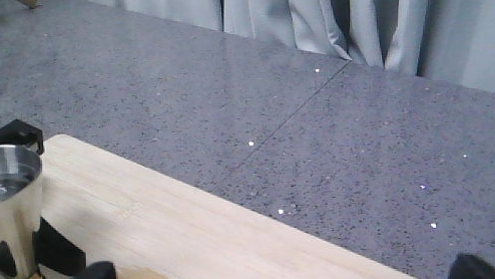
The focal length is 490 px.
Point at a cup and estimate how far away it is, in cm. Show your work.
Location: (2, 174)
Edges: (0, 144), (6, 278)
Apparent size = sqrt((6 - 0)^2 + (278 - 144)^2) = 134 px
Real size ≈ 6.2 cm
Depth = focal length * real size / apparent size = 490 * 6.2 / 134 = 22.7 cm
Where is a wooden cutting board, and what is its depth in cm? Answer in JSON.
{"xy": [198, 260], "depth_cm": 32.8}
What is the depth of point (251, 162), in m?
0.451
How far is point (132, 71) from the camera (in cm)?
60.1
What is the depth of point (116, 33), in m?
0.701
